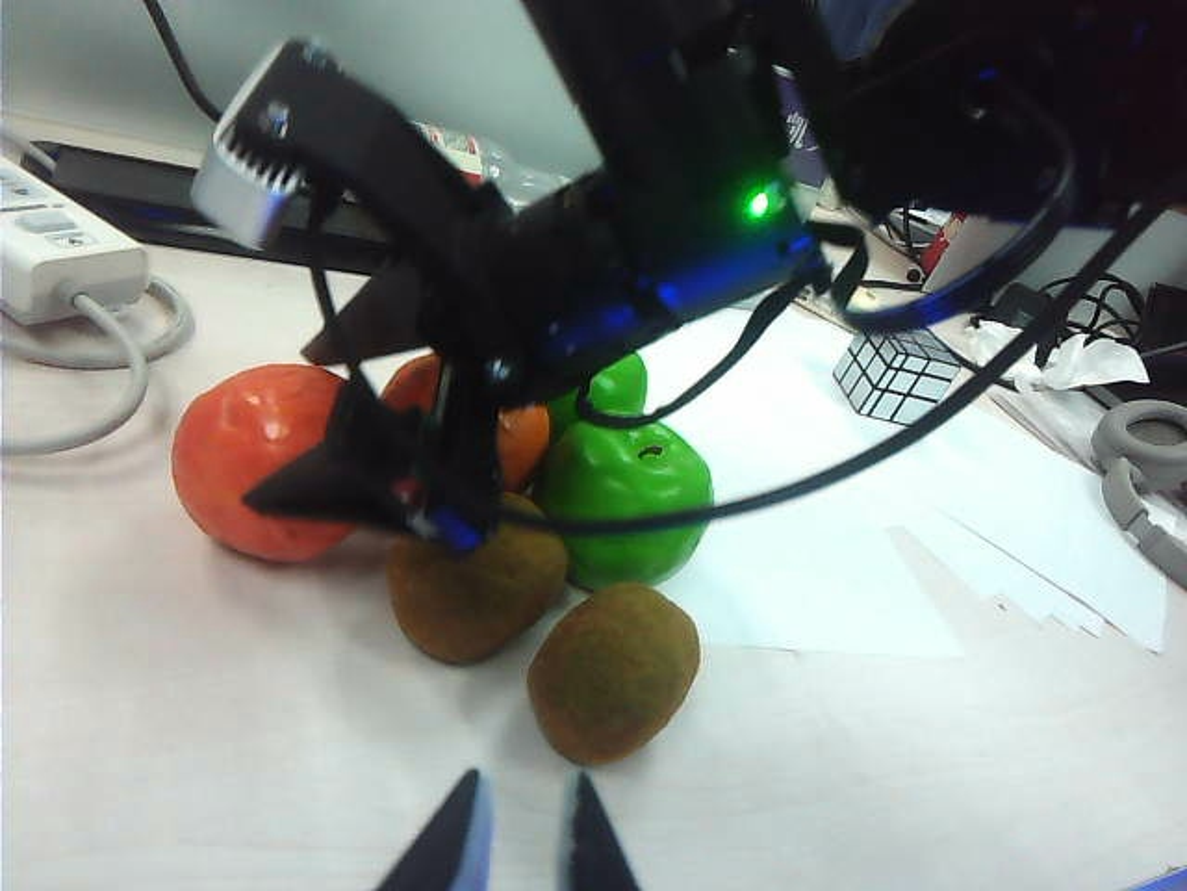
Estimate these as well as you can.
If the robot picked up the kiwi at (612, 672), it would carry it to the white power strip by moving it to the left in the frame.
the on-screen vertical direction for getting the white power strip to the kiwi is down
